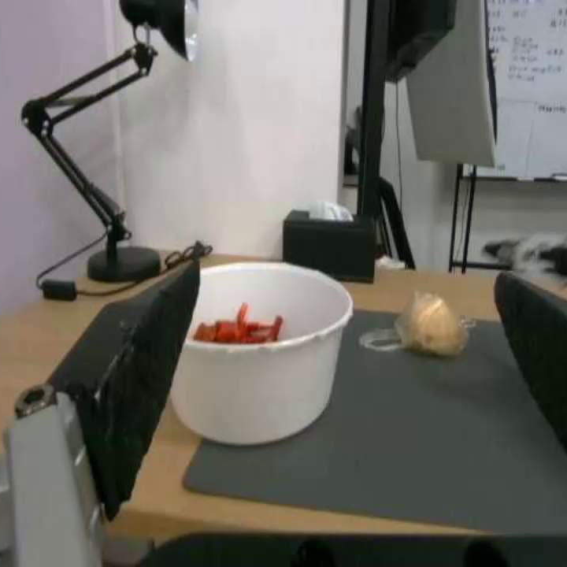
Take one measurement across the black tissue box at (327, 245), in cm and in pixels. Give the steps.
Physical size ≈ 19.2 cm
Opposite edges: (284, 241), (375, 251)
Size in pixels = √((375 - 284)² + (251 - 241)²) = 92 px
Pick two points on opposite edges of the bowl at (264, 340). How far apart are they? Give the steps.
Physical size ≈ 21.5 cm
Opposite edges: (237, 444), (284, 264)
Size in pixels = √((284 - 237)² + (444 - 264)²) = 186 px
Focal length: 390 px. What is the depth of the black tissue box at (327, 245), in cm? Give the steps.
Depth = focal length × physical size / size in pixels = 390 × 19.2 / 92 = 81.4 cm
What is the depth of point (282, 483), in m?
0.35
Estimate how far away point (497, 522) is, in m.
0.32
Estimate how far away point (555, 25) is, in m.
2.58
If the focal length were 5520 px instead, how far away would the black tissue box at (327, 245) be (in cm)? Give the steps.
Depth = focal length × physical size / size in pixels = 5520 × 19.2 / 92 = 1152.0 cm
